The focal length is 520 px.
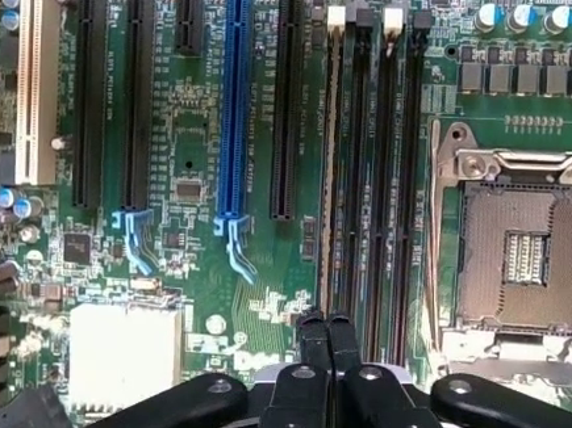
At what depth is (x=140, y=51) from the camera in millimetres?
202

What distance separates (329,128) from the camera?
0.202 meters

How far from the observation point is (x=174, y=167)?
0.212 metres

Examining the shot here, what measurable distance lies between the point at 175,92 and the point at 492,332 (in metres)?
0.158

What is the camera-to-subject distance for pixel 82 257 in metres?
0.219

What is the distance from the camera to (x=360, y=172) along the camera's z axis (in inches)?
7.96

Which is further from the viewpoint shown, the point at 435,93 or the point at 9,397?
the point at 9,397

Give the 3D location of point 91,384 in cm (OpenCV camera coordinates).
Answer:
(-7.9, 6.9, 21.3)

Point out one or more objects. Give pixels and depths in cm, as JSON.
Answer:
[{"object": "empty CPU socket", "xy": [522, 248], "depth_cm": 20.1}]

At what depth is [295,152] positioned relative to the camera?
20.5cm

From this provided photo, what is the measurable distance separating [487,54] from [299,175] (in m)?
0.087

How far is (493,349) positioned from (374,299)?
0.050m

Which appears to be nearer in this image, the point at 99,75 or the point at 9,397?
the point at 99,75

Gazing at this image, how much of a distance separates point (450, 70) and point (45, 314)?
0.196m

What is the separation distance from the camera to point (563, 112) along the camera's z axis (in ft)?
0.642

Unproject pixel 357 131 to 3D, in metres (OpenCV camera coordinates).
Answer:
(0.028, -0.032, 0.201)

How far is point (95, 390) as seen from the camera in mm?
214

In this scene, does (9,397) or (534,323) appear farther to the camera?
(9,397)
